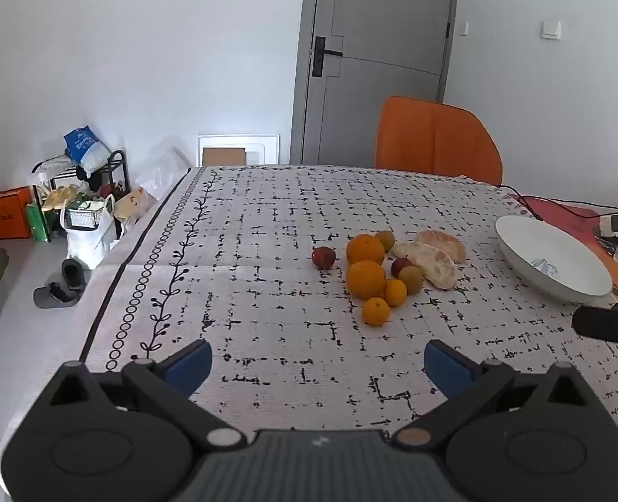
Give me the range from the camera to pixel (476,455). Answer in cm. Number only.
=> 4.6
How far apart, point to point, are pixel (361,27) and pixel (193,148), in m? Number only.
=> 1.172
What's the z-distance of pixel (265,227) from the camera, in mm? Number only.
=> 404
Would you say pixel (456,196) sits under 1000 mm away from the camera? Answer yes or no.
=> Yes
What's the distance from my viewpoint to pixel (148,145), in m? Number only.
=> 1.669
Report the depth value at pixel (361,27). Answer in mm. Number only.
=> 1455
